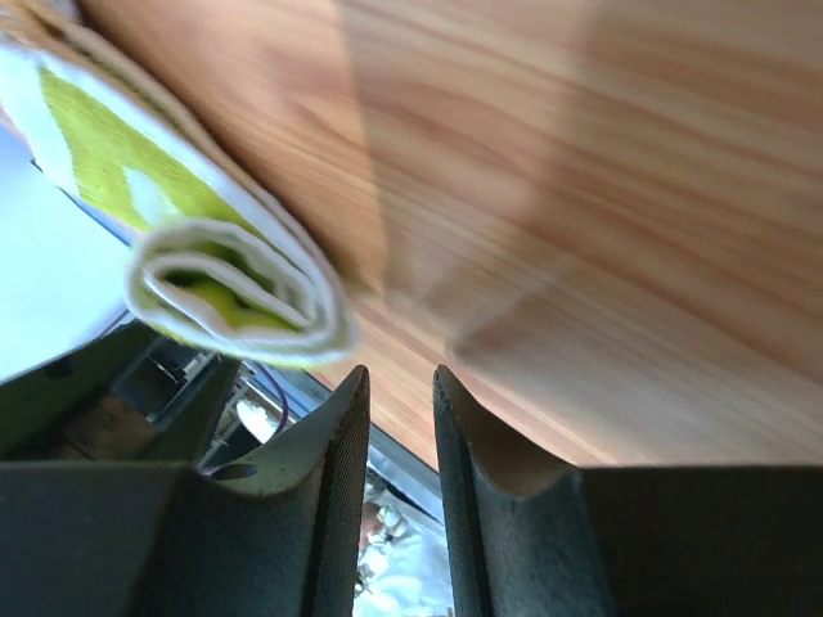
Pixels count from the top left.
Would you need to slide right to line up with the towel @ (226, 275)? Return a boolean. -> False
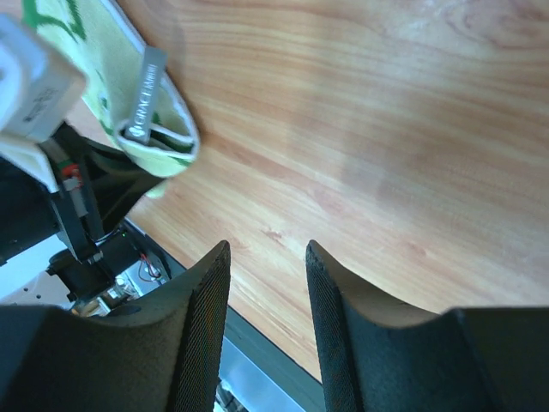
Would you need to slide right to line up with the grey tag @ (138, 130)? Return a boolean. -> False
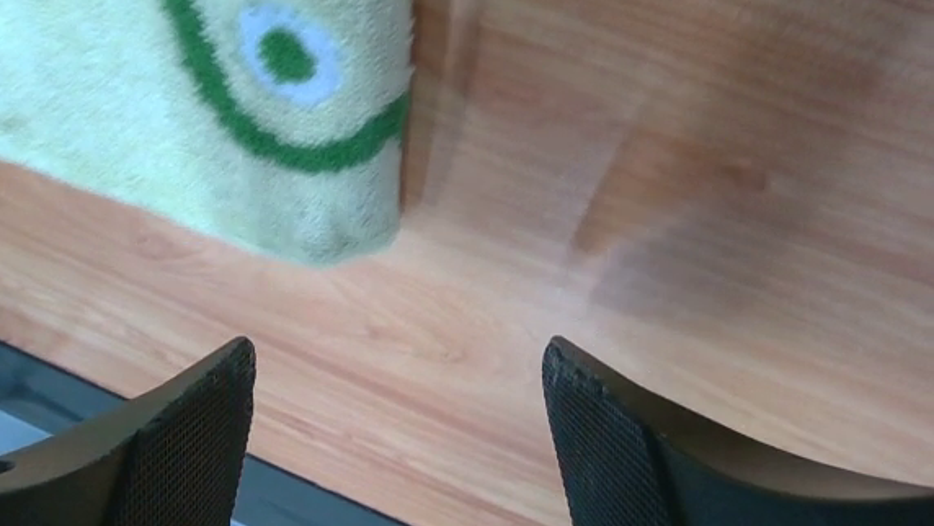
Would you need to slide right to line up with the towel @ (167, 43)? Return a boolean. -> False
